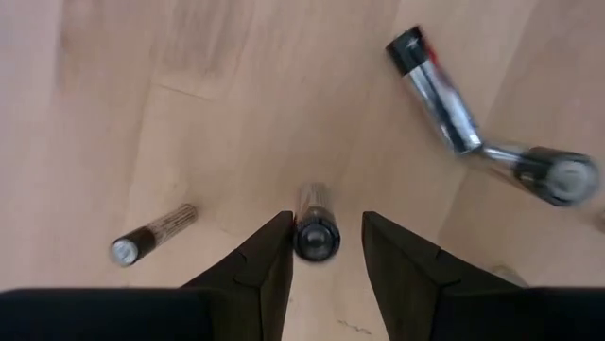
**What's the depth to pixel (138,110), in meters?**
Depth: 0.138 meters.

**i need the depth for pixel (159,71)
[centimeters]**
That's 13.3 centimeters.

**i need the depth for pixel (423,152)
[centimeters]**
Roughly 12.5 centimeters from the viewpoint.

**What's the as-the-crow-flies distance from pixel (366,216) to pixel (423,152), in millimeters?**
About 41 millimeters, straight-line.

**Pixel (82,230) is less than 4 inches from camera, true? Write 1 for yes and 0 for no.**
0

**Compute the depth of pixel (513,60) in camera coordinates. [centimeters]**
About 11.5 centimeters from the camera.

